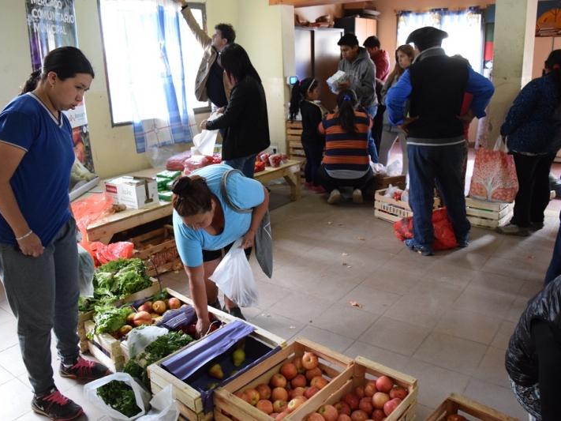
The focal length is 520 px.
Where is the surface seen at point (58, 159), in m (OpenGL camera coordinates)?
(-0.88, 0.20, -2.09)

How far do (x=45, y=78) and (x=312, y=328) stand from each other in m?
1.95

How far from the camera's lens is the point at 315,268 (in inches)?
156

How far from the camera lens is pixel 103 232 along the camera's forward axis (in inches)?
146

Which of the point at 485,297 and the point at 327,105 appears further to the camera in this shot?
the point at 327,105

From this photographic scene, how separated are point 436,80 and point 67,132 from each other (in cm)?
267

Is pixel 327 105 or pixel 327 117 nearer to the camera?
pixel 327 117

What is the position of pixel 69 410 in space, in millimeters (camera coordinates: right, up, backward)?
(-942, -892, -2347)

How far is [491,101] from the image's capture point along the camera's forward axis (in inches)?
189

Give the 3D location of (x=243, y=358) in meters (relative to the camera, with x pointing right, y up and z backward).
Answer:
(-0.17, -0.67, -2.35)

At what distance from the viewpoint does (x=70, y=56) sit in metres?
2.02

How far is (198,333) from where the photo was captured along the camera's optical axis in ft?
8.31

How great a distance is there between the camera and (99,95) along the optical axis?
5084 millimetres

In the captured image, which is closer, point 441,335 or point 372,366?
point 372,366

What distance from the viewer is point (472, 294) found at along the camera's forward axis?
11.4ft

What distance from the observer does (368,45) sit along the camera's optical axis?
21.5ft

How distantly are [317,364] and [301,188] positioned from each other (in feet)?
13.5

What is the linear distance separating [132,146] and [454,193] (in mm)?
3269

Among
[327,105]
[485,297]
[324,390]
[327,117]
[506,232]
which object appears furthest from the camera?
[327,105]

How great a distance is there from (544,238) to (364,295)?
6.37ft

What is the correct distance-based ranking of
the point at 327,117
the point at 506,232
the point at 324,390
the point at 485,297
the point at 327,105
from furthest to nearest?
the point at 327,105, the point at 327,117, the point at 506,232, the point at 485,297, the point at 324,390

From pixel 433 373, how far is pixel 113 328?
5.33 ft

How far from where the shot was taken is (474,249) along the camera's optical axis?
425cm
